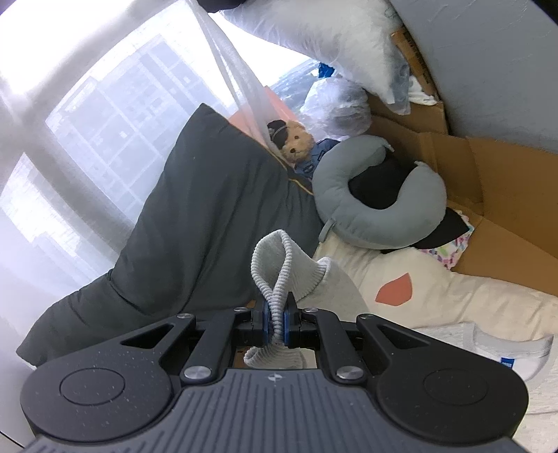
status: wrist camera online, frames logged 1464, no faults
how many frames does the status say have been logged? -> 1464 frames
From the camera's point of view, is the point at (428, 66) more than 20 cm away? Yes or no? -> yes
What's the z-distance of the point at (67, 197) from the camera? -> 52.2 cm
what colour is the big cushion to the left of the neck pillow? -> it's dark grey.
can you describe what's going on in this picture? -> a black two-fingered gripper is over a messy pile of soft things, with a piece of light cloth at its fingers. around it are pillows, a u-shaped neck pillow, a small plush toy and a plastic bag, with cardboard on the right. bright light comes through a sheer curtain on the left.
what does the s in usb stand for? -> serial
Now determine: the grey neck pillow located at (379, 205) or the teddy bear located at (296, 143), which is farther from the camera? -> the teddy bear
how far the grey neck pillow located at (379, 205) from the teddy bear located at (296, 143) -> 25.7 cm
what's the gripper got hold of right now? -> some pale, bunched-up fabric
